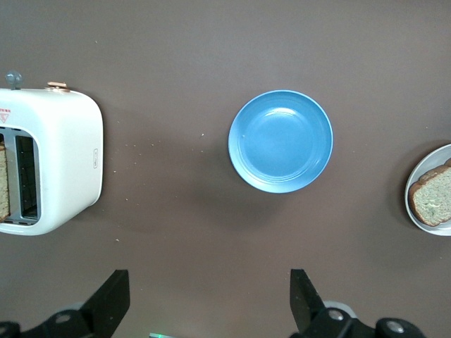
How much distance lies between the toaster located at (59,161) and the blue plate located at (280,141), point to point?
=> 382 mm
